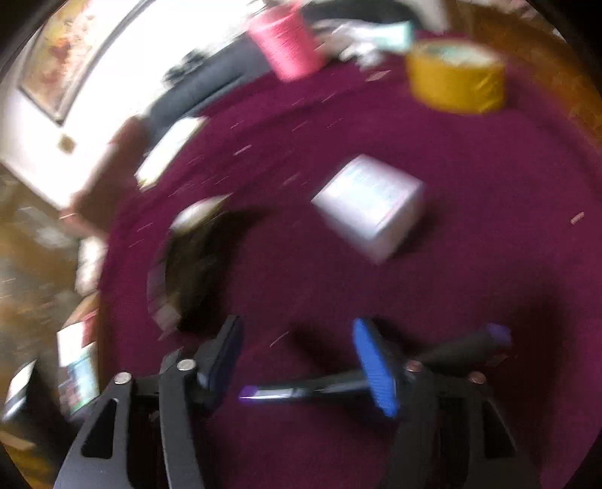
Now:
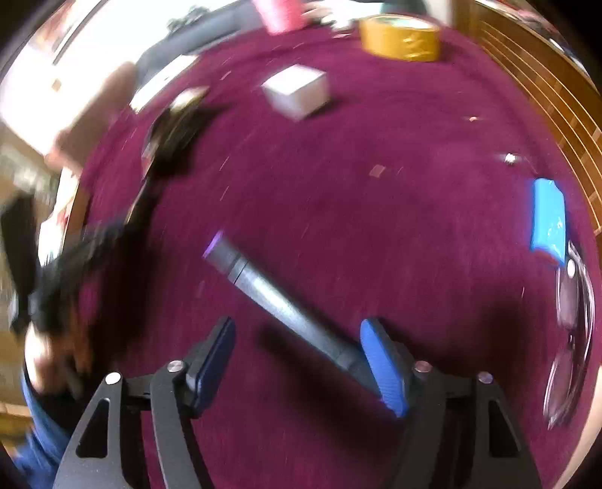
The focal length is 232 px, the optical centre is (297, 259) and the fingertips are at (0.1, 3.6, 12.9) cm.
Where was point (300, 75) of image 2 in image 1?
[378, 187]
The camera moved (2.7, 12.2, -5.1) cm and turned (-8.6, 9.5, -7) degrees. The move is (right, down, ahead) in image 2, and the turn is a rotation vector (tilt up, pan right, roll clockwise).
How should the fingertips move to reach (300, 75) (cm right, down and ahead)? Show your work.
Same point in image 1: (378, 187)
Lens distortion: too large to triangulate
Estimated depth ≈ 16.8 cm
Right of the camera ≈ 0.3 cm
Down from the camera ≈ -17.5 cm
Offset = (right, down, depth) − fingertips = (0.3, -17.5, 16.8) − (0.1, 3.6, 12.9) = (0.2, -21.1, 3.9) cm
Would the fingertips close on that exact spot? no
